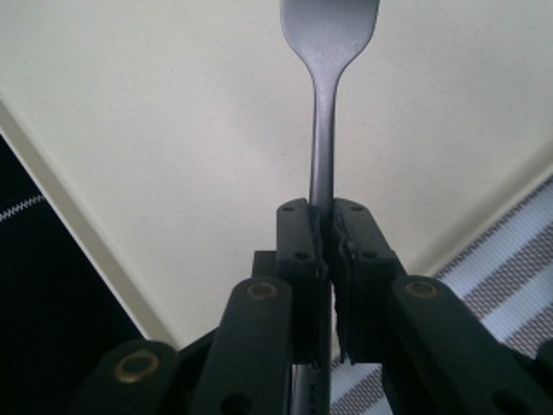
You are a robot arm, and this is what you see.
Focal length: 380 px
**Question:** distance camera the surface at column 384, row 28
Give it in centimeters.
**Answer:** 16.9cm

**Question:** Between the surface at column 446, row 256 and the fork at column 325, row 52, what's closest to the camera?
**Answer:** The fork at column 325, row 52

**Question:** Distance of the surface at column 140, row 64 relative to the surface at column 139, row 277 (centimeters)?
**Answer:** 12.1cm

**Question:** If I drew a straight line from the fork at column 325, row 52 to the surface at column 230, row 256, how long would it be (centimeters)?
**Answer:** 13.0cm

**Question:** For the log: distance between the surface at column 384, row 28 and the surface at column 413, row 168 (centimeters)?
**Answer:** 6.6cm

